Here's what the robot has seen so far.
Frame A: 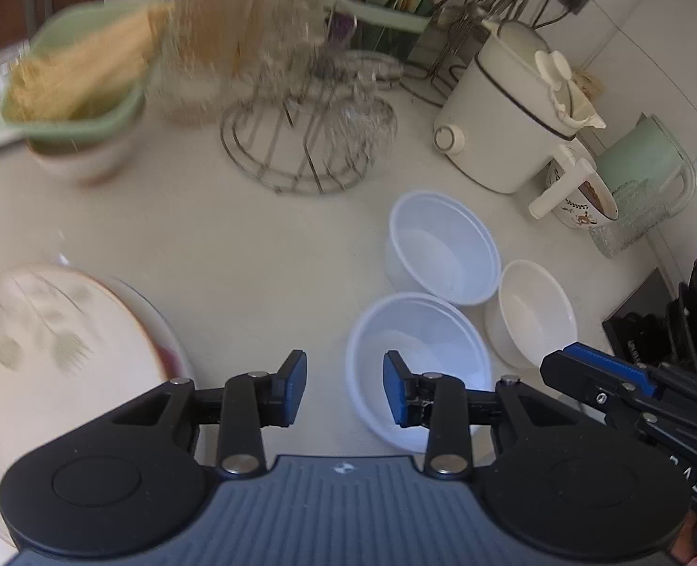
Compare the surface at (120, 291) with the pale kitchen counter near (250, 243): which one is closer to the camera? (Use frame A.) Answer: surface at (120, 291)
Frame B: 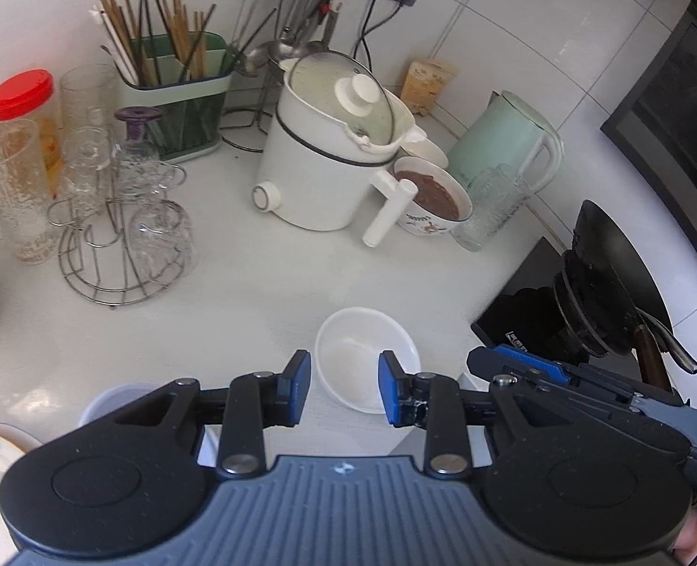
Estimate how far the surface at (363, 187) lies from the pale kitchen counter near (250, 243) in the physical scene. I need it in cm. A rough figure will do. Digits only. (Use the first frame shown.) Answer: 14
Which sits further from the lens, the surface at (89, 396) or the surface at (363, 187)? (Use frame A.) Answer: surface at (363, 187)
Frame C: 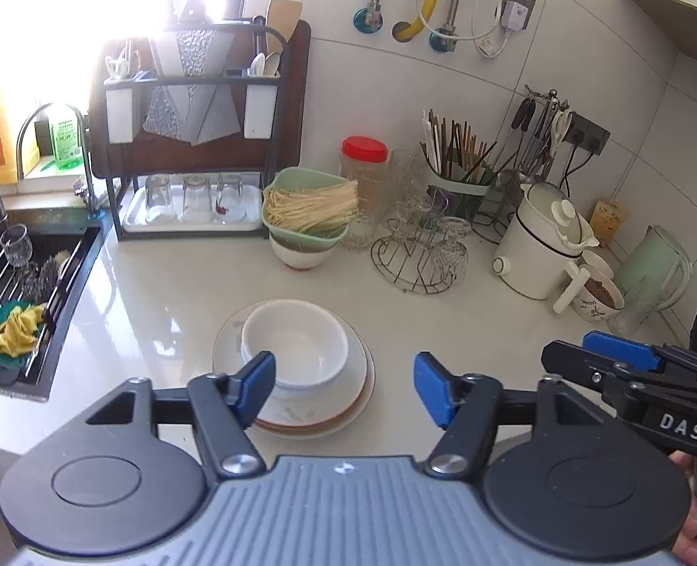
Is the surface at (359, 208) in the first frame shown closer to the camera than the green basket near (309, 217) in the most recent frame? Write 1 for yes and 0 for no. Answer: 1
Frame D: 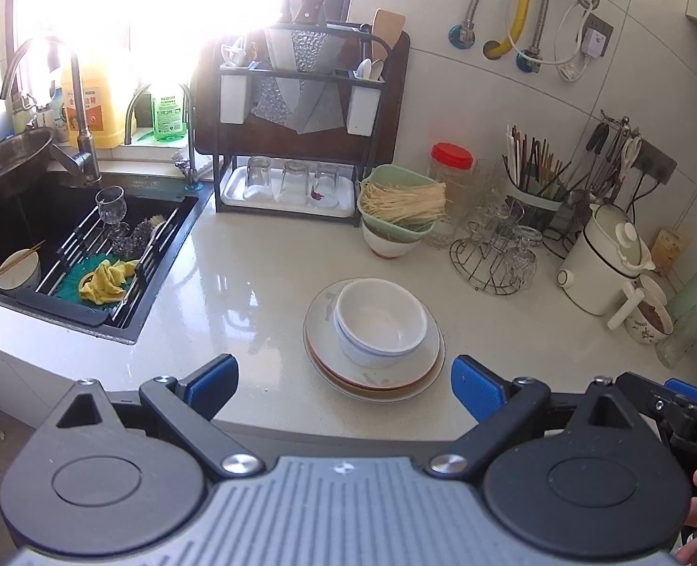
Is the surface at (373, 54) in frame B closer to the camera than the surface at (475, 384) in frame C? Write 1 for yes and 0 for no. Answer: 0
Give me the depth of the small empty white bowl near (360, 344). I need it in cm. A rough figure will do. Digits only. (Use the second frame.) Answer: 41
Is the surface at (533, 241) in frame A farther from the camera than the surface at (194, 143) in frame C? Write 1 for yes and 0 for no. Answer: 0
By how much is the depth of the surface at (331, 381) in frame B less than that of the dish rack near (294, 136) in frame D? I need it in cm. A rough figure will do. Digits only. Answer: 27
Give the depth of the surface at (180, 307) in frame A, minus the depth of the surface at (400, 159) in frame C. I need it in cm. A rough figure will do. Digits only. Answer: -45
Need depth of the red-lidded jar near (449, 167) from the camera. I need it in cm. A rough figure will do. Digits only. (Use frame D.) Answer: 68
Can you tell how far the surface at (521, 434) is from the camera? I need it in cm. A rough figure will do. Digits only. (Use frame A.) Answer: 7
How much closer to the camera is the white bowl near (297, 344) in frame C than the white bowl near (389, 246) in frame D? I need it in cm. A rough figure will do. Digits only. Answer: 16
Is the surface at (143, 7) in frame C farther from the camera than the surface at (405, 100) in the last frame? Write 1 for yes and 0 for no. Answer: 0
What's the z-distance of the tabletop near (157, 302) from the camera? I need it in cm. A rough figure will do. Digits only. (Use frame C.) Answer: 48
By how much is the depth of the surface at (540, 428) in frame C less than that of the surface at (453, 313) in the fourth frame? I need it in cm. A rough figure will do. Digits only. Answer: 53
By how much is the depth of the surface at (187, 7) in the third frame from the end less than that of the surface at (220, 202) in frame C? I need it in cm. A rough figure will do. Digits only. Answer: 29
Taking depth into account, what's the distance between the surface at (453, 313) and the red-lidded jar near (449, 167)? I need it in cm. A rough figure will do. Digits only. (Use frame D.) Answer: 31
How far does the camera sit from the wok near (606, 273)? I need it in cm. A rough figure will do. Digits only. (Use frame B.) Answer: 44
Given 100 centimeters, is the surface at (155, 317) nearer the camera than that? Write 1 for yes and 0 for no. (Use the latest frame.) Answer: 1
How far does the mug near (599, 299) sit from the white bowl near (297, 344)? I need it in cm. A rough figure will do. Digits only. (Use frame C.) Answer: 69
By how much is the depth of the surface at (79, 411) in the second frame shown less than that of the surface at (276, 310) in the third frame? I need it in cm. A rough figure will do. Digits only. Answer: 18
